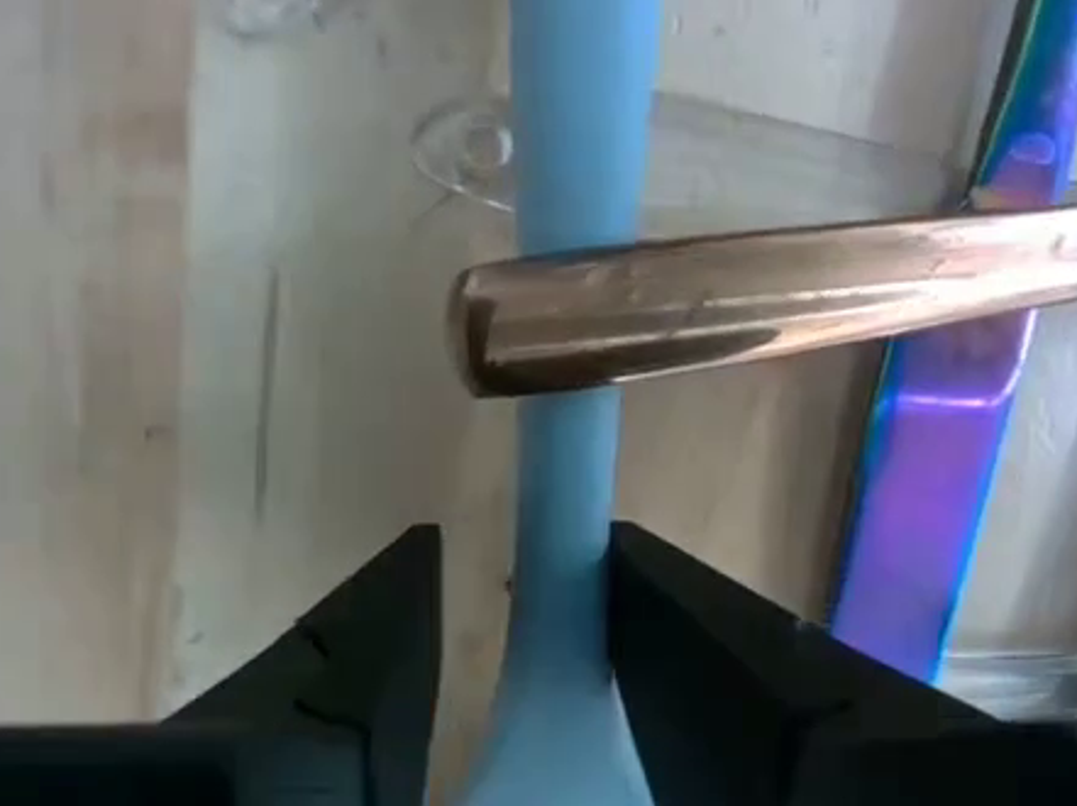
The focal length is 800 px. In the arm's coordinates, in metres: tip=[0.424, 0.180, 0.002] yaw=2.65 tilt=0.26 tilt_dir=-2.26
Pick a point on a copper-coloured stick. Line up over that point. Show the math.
Copper-coloured stick: pixel (860, 279)
Where the gripper would land: (545, 572)
Error right in the picture: about 0.034 m
Error up in the picture: about 0.039 m
Picture right, in the arm's axes = (cos(yaw), sin(yaw)) = (cos(2.65), sin(2.65)) = (-0.882, 0.472)
Picture up, in the arm's axes = (-sin(yaw), cos(yaw)) = (-0.472, -0.882)
Move = error right * picture right + error up * picture up = 0.034 * (-0.882, 0.472) + 0.039 * (-0.472, -0.882) = (-0.048, -0.018) m
Goal = tip + move = (0.424, 0.180) + (-0.048, -0.018) = (0.376, 0.162) m
Length of the move = sqrt((-0.048)^2 + (-0.018)^2) = 0.051 m
Already lined up (within 0.02 m)? 0.051 >= 0.02, so no
